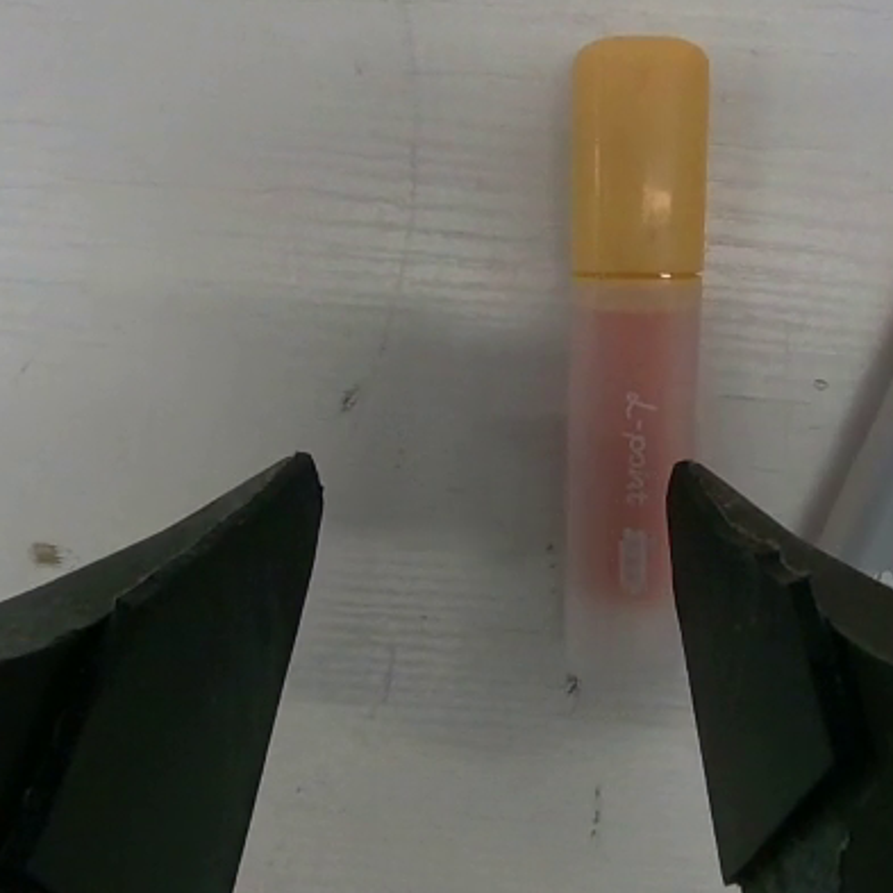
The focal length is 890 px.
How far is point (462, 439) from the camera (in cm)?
17.7
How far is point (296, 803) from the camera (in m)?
0.19
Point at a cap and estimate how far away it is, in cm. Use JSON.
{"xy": [641, 85], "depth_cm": 15.1}
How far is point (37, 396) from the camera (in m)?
0.18
